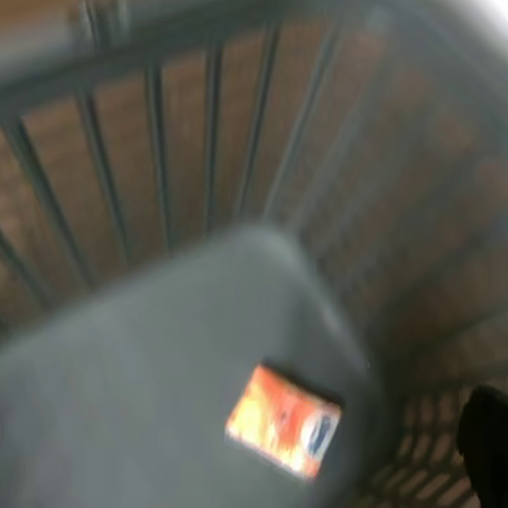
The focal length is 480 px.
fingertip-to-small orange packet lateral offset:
right: 4.5 cm
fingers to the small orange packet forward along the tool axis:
19.8 cm
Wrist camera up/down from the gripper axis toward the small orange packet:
down
